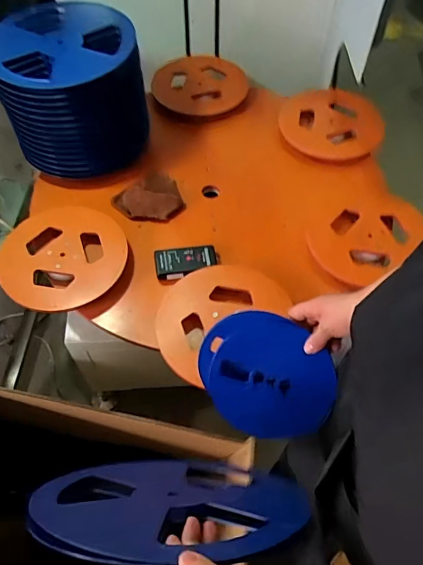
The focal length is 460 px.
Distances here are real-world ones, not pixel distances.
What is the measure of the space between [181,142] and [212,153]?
81 mm

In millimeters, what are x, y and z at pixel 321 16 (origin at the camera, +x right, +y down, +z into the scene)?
(299, -723, 1288)

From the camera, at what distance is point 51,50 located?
94.6cm

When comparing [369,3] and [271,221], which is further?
[369,3]

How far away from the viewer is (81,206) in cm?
103.7

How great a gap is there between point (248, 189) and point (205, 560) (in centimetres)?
86.5

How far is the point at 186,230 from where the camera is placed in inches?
40.55

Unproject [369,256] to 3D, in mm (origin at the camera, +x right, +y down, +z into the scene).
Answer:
(336, -55, 983)

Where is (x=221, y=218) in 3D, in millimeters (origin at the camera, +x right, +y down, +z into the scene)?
(24, -148, 1074)

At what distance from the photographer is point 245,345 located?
633mm

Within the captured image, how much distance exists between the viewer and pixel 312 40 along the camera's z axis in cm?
135.4

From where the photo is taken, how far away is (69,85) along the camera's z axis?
0.896 m

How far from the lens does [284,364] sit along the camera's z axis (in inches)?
24.84

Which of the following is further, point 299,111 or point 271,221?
point 299,111

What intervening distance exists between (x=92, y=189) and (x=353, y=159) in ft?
2.076

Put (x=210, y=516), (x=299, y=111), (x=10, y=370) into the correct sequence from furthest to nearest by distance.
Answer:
(x=10, y=370), (x=299, y=111), (x=210, y=516)

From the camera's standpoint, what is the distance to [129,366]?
3.559ft

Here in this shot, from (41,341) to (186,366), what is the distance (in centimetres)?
68.4

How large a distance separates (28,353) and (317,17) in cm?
124.3

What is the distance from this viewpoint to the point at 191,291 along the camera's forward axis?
2.984 ft

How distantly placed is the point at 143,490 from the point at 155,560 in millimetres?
174

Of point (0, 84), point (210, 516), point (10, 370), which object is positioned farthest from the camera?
point (10, 370)

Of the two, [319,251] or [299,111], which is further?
[299,111]
